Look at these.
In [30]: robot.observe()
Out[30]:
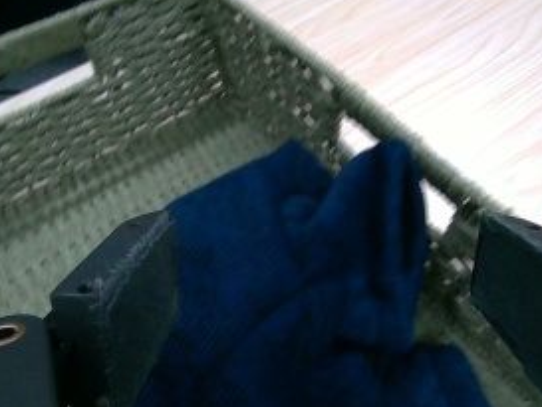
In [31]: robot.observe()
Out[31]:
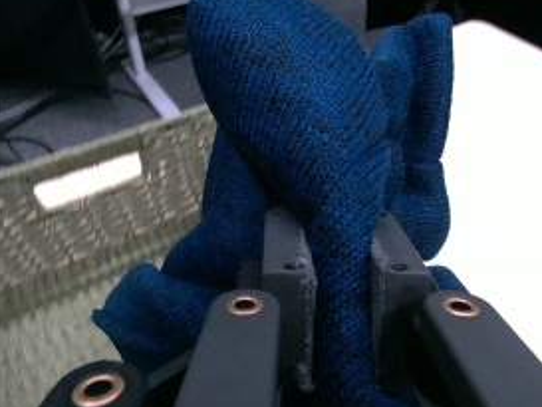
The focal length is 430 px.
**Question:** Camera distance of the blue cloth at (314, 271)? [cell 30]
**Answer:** 0.178 meters

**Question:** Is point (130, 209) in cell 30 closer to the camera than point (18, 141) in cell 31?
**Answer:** yes

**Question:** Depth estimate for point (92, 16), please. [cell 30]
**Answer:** 0.274 meters

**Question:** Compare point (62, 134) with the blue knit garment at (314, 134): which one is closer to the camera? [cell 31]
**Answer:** the blue knit garment at (314, 134)

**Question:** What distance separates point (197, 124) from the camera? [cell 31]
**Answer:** 0.359 meters

